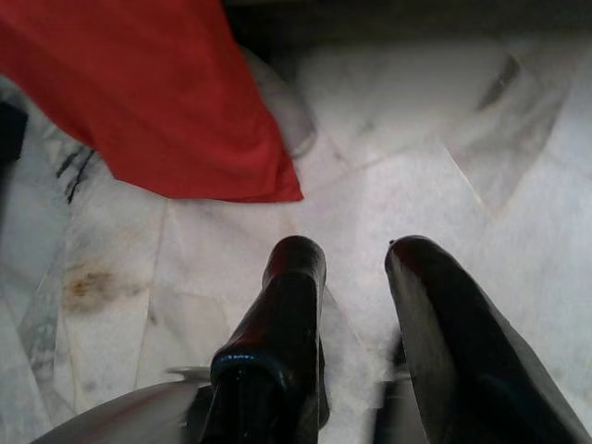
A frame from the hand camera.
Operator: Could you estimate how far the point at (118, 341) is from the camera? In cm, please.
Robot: approximately 80.3 centimetres
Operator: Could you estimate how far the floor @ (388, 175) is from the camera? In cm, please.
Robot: approximately 64.8 centimetres
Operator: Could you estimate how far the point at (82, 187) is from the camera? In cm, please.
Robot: approximately 88.4 centimetres
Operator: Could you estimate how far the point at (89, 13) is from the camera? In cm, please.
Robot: approximately 33.8 centimetres
